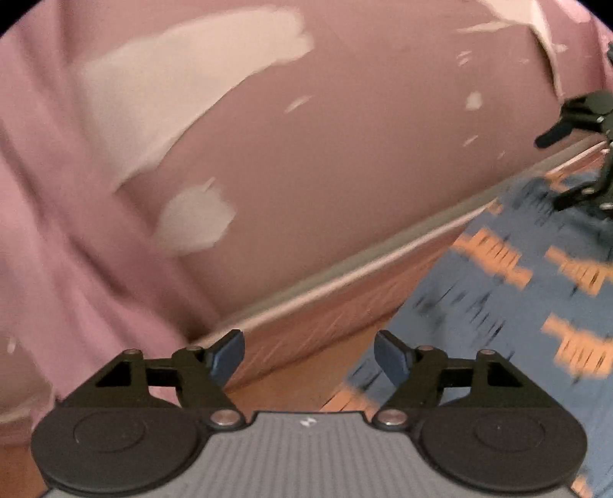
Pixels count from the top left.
### In this picture, how far from the camera is the pink wall at pixel (345,153)?
~11.0 inches

### Which one's nearer, the surface at (353,241) or the surface at (279,108)?
the surface at (279,108)

### Answer this for the image: the surface at (218,182) closer to the camera than the grey skirting strip at pixel (345,268)? (yes/no)
yes

### I want to know how far the surface at (382,209) is from the camera.
~12.7 inches

### Does the camera see the surface at (97,130) from a shorter distance than the surface at (419,33)? (yes/no)
yes

### Please compute the straight-line distance between the surface at (218,182) and the pink wall at pixel (345,153).
~5.2 inches

### Depth to the surface at (228,273), please.
~11.7 inches

### Measure the surface at (353,241) to the surface at (97,130), straight line.
~11.7 inches

